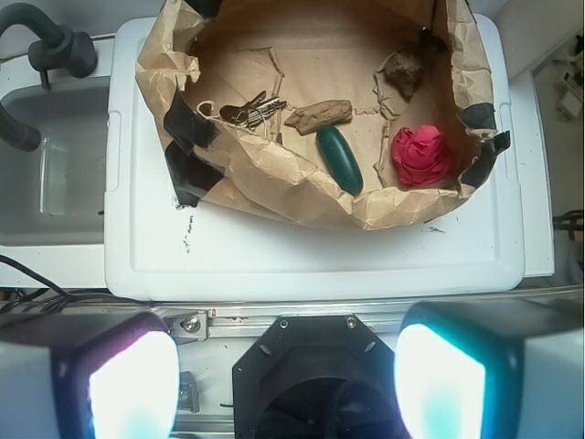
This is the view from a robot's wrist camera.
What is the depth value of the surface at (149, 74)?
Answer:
That's 8.1 in.
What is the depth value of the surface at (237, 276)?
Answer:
That's 11.6 in.
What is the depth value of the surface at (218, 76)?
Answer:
That's 12.2 in.
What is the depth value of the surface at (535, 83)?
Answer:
That's 11.9 in.
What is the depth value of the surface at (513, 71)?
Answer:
That's 11.7 in.
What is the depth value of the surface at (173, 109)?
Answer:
That's 7.8 in.
